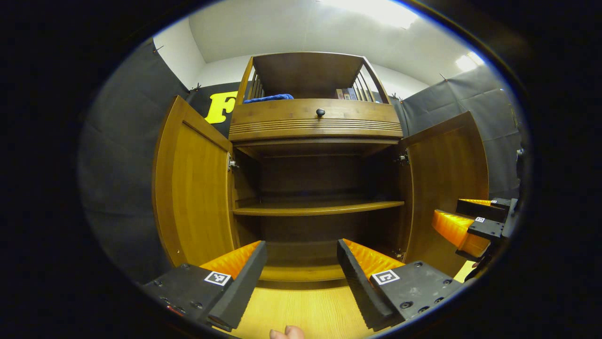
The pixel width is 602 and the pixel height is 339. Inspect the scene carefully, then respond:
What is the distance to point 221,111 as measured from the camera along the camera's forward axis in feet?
2.875

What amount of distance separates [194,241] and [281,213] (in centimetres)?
24.0

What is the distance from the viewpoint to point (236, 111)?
1.431ft

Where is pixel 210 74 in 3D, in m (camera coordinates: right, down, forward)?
(-0.854, -1.054, 0.947)

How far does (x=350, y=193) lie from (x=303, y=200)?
0.855 ft

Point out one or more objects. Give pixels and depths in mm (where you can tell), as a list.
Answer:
- cloth (268, 98): 485 mm
- floor (305, 310)

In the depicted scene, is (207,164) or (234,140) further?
(234,140)

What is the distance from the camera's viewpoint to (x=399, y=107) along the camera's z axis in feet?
3.400

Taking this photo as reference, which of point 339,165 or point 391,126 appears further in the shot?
point 339,165

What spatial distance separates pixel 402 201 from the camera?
0.398 metres

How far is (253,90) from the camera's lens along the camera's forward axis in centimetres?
61.9

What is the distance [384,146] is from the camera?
0.474 meters

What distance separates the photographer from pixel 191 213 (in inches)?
7.75

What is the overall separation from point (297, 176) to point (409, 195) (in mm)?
541

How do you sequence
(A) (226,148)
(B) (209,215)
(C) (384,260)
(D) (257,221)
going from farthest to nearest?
(D) (257,221)
(A) (226,148)
(B) (209,215)
(C) (384,260)

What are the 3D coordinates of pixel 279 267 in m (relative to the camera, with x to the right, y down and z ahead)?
(-0.082, 0.426, 0.476)

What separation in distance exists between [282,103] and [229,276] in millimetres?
498

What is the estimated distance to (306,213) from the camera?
384 millimetres
